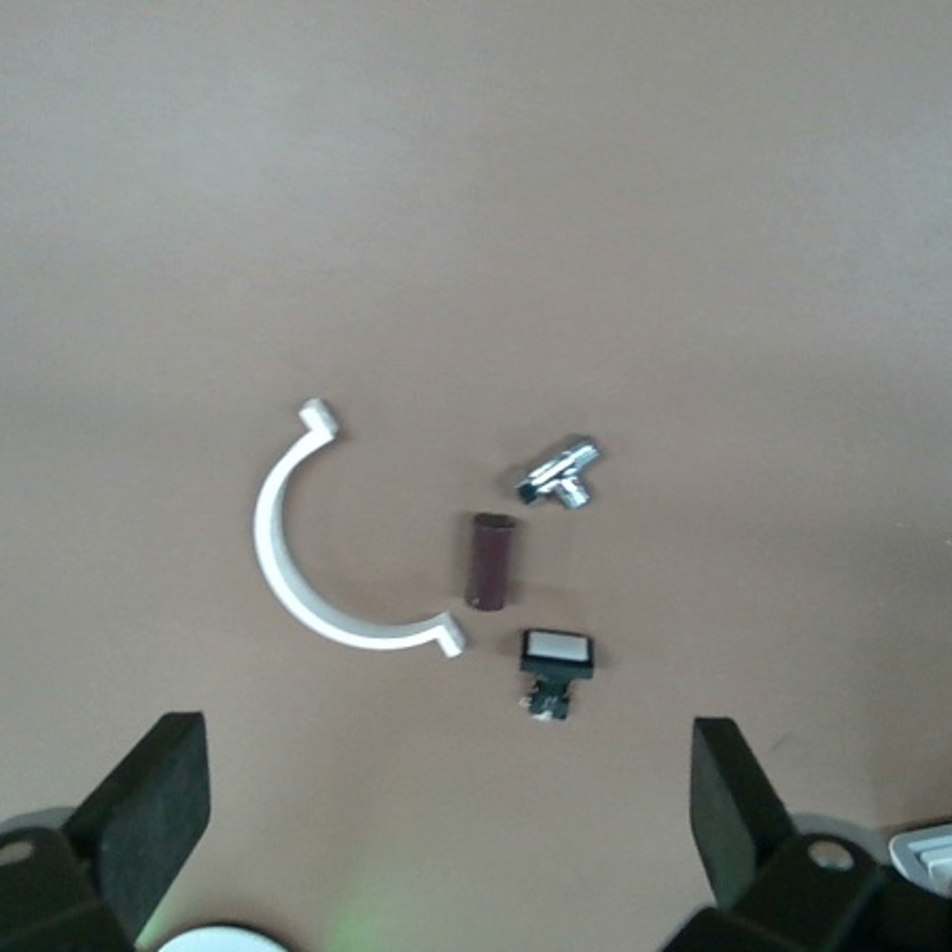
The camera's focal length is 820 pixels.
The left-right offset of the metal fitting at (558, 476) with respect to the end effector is 5 centimeters to the right.
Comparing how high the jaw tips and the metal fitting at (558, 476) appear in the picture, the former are lower.
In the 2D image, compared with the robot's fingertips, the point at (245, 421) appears higher.
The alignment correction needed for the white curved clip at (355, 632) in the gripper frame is 9 centimeters to the left and 10 centimeters down.
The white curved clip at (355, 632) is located 43 centimeters from the end effector's fingertips.
